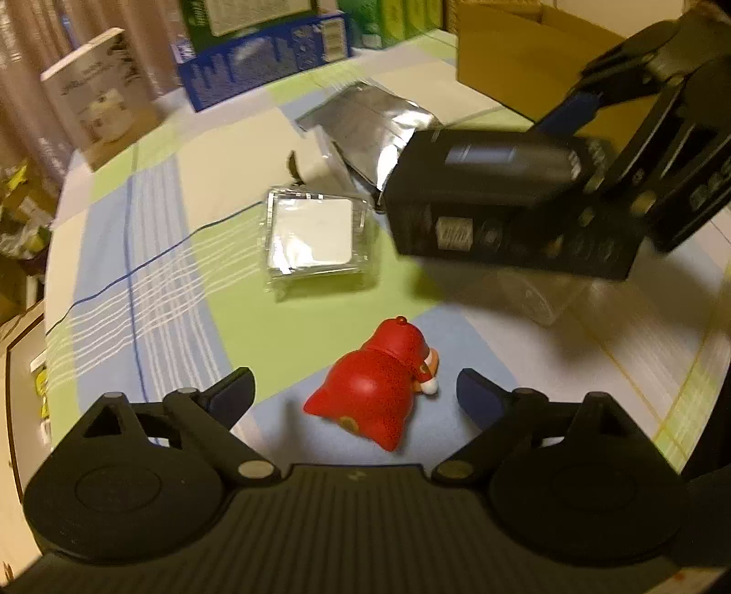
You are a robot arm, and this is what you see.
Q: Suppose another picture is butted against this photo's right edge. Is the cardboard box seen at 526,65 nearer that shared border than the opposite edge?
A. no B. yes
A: B
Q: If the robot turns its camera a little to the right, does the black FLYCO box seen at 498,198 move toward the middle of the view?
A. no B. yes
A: B
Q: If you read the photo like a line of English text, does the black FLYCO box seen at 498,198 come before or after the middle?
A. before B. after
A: B
